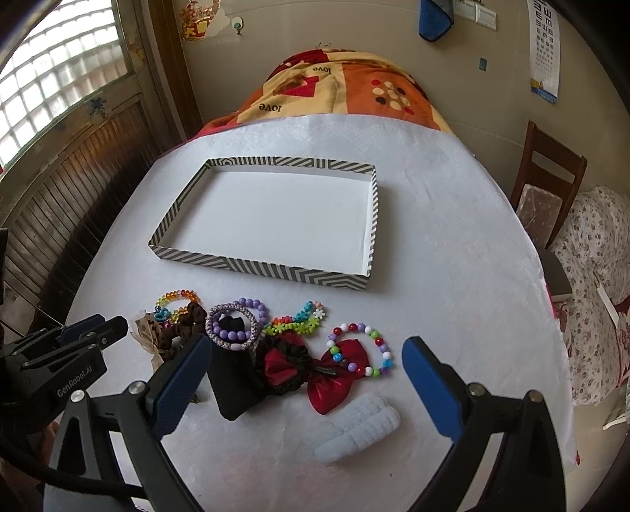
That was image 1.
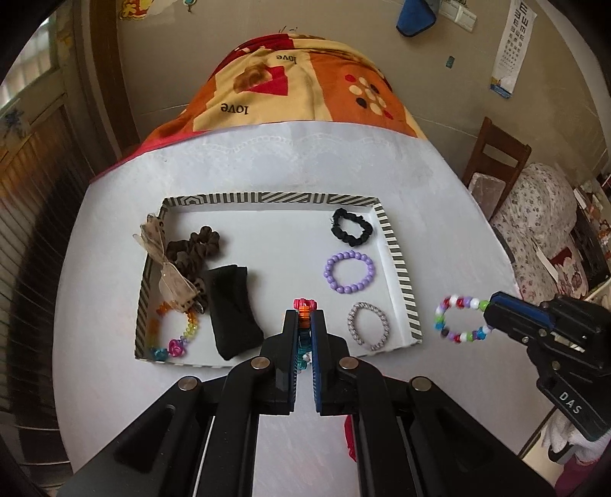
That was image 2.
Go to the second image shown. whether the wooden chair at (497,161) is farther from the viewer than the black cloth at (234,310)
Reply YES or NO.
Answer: YES
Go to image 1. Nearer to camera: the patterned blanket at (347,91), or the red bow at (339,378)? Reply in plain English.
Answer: The nearer to the camera, of the patterned blanket at (347,91) and the red bow at (339,378), is the red bow.
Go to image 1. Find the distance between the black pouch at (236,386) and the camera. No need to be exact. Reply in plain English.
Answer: Relative to the camera, the black pouch at (236,386) sits at a depth of 208mm.
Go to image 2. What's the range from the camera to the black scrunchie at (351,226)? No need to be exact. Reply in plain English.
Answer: Along the camera's viewing axis, the black scrunchie at (351,226) is 354mm out.
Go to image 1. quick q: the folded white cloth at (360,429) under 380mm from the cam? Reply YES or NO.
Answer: YES
